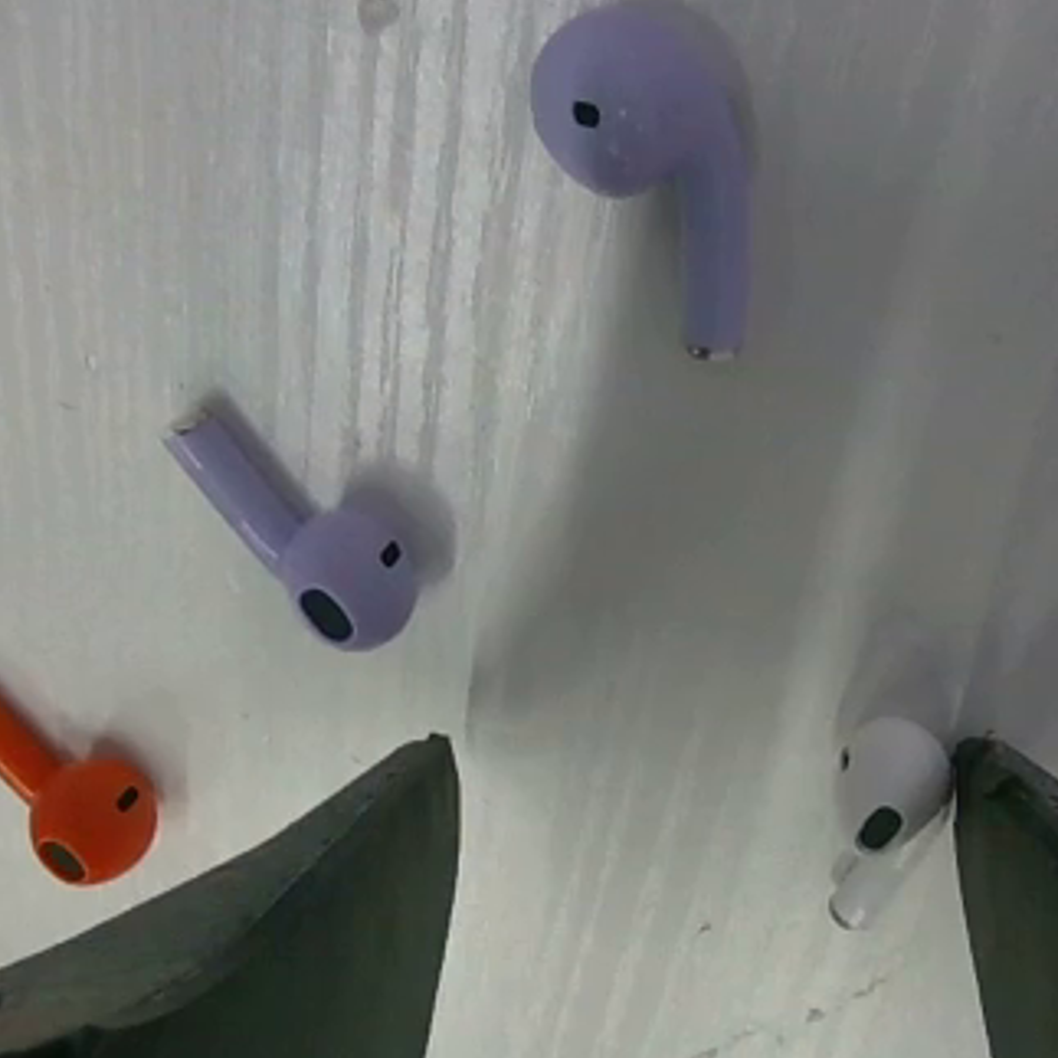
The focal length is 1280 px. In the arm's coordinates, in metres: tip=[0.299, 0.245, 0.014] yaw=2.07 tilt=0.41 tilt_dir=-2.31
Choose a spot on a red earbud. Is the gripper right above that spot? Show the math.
Red earbud: at (57, 787)
Where the gripper would land: (710, 741)
Gap right in the image ≈ -0.082 m
Gap up in the image ≈ -0.010 m
Image right, in the arm's axes = (cos(yaw), sin(yaw)) = (cos(2.07), sin(2.07)) = (-0.479, 0.878)
Image up, in the arm's axes = (-sin(yaw), cos(yaw)) = (-0.878, -0.479)
Move = gap right * image right + gap up * image up = -0.082 * (-0.479, 0.878) + (-0.010) * (-0.878, -0.479) = (0.048, -0.067) m
Target = tip + move = (0.299, 0.245) + (0.048, -0.067) = (0.347, 0.178) m
Distance to move = sqrt(0.048^2 + (-0.067)^2) = 0.082 m
Lined up (within 0.02 m)? 0.082 >= 0.02, so no
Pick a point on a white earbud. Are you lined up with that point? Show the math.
White earbud: at (882, 813)
Where the gripper would land: (710, 741)
Gap right in the image ≈ 0.021 m
Gap up in the image ≈ -0.006 m
Image right, in the arm's axes = (cos(yaw), sin(yaw)) = (cos(2.07), sin(2.07)) = (-0.479, 0.878)
Image up, in the arm's axes = (-sin(yaw), cos(yaw)) = (-0.878, -0.479)
Move = gap right * image right + gap up * image up = 0.021 * (-0.479, 0.878) + (-0.006) * (-0.878, -0.479) = (-0.005, 0.021) m
Target = tip + move = (0.299, 0.245) + (-0.005, 0.021) = (0.294, 0.266) m
Distance to move = sqrt((-0.005)^2 + 0.021^2) = 0.022 m
Lined up (within 0.02 m)? 0.022 >= 0.02, so no
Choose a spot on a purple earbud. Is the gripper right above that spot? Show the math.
Purple earbud: at (646, 142)
Where the gripper would land: (710, 741)
Gap right in the image ≈ -0.003 m
Gap up in the image ≈ 0.070 m
Image right, in the arm's axes = (cos(yaw), sin(yaw)) = (cos(2.07), sin(2.07)) = (-0.479, 0.878)
Image up, in the arm's axes = (-sin(yaw), cos(yaw)) = (-0.878, -0.479)
Move = gap right * image right + gap up * image up = -0.003 * (-0.479, 0.878) + 0.070 * (-0.878, -0.479) = (-0.060, -0.036) m
Target = tip + move = (0.299, 0.245) + (-0.060, -0.036) = (0.239, 0.209) m
Distance to move = sqrt((-0.060)^2 + (-0.036)^2) = 0.070 m
Lined up (within 0.02 m)? 0.070 >= 0.02, so no
